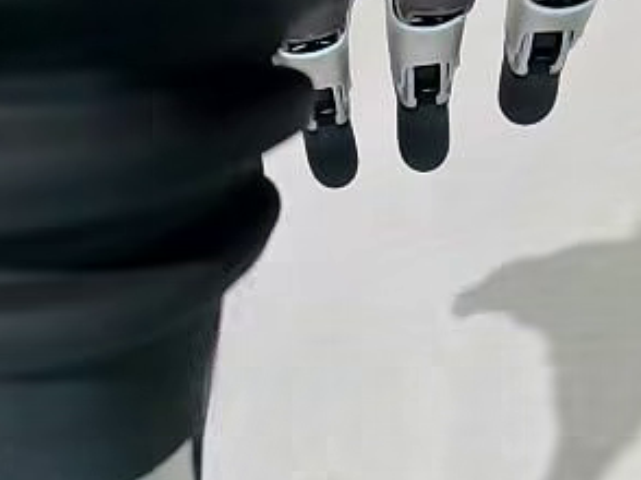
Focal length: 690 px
> Could you estimate how much farther the spot at column 286, row 345 is from the camera than the spot at column 68, row 241?
0.322 meters
> Is the spot at column 249, row 230 nearer to the point the photo was taken from than the spot at column 439, row 221? True or false?
True
> Report the point-to-point distance between the spot at column 68, row 241 and the spot at column 552, row 424.
0.263 meters
> What's the z-distance of the spot at column 589, row 92 from the camera?
0.316 meters
> please estimate depth for the spot at column 86, row 474
0.063 meters
> distance the spot at column 249, row 230 and the spot at column 86, row 474
0.027 meters
